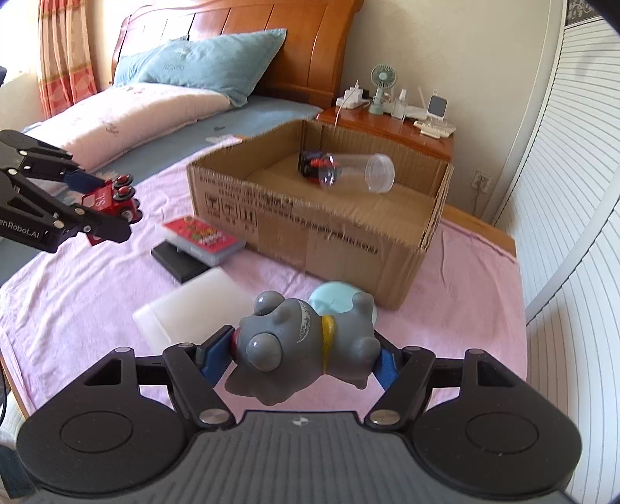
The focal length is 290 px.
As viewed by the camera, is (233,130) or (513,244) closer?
(513,244)

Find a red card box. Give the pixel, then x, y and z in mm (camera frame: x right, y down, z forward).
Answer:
(202, 236), at (-100, -31, 283)

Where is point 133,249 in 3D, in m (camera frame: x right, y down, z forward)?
(-0.192, -0.020, 0.293)

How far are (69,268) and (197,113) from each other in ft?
2.45

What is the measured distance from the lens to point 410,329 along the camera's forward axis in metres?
0.25

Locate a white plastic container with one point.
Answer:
(194, 309)

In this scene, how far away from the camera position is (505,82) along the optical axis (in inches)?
29.96

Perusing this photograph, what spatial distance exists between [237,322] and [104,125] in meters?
0.72

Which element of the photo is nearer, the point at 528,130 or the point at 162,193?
the point at 162,193

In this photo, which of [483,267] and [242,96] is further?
[242,96]

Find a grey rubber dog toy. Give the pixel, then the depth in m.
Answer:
(302,344), 0.108 m

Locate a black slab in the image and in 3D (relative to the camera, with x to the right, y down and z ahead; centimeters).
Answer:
[178, 263], at (-11.9, -0.3, 26.6)

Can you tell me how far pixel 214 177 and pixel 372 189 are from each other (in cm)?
20.9

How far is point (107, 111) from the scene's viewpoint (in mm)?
636

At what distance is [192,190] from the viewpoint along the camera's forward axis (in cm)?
29.4

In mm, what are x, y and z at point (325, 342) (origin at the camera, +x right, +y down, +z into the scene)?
(10, 30, 113)

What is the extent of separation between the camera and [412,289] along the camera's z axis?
0.926 ft

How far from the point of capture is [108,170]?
585 mm

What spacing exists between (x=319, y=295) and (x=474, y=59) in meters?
1.22

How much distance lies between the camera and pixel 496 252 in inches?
13.45

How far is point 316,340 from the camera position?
0.11 m

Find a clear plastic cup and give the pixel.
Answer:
[360,172]
